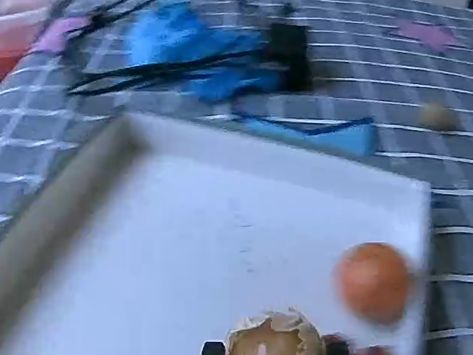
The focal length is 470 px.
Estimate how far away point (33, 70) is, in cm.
38.3
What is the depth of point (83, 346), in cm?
21.0
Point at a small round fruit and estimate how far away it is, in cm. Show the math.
Pixel: (370, 274)
Opposite edges: (372, 242), (372, 321)
Span in the image = 321 - 242 = 79 px
Actual span: about 3.8 cm
Depth = focal length * actual span / span in the image = 470 * 3.8 / 79 = 22.6 cm
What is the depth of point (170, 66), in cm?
36.6
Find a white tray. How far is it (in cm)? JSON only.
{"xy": [175, 229], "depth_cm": 26.7}
